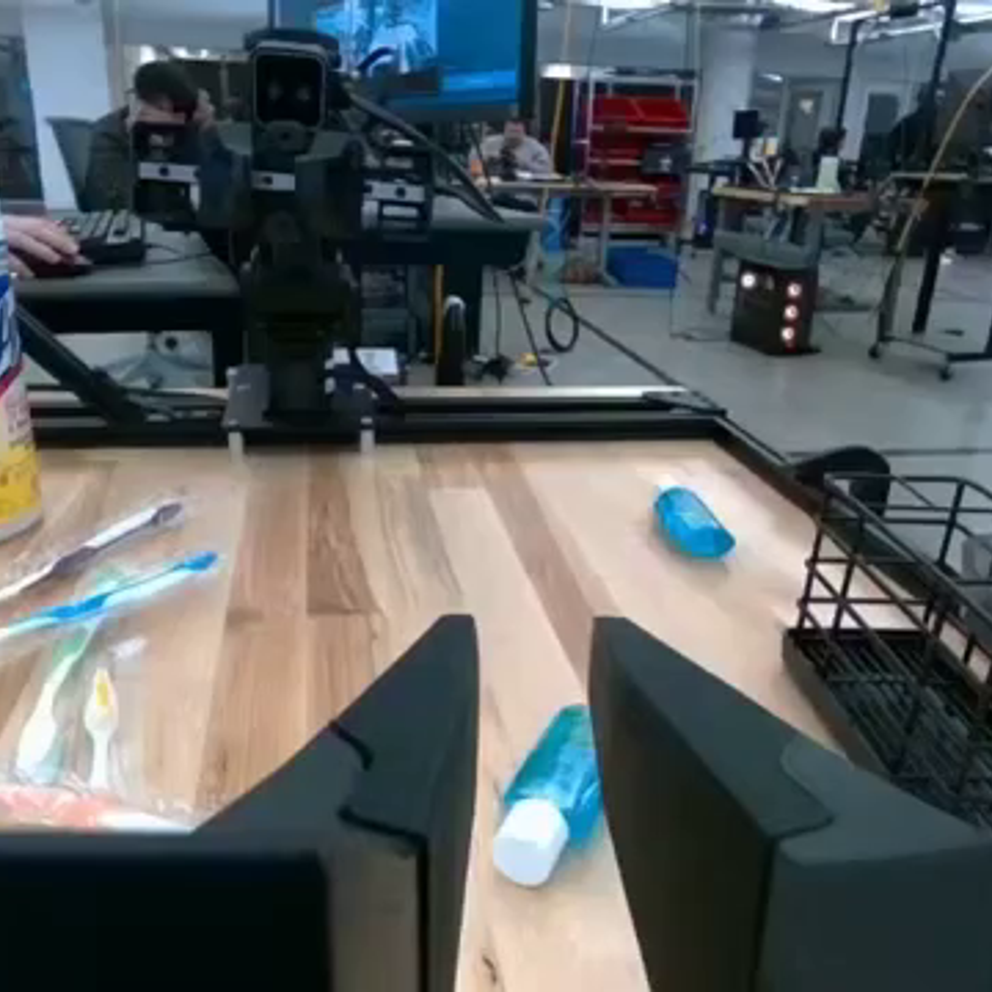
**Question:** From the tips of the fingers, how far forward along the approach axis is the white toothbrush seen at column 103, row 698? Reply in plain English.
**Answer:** Counting only the direction the gripper points, the white toothbrush seen at column 103, row 698 is ahead of the jaw tips by 25.3 centimetres.

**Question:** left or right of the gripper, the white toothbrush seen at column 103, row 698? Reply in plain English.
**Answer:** Horizontally, the white toothbrush seen at column 103, row 698 is offset from the gripper to the left.

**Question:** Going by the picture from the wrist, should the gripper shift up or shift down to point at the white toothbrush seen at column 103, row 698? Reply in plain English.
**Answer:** In image space, the end effector points at the white toothbrush seen at column 103, row 698 after moving down.

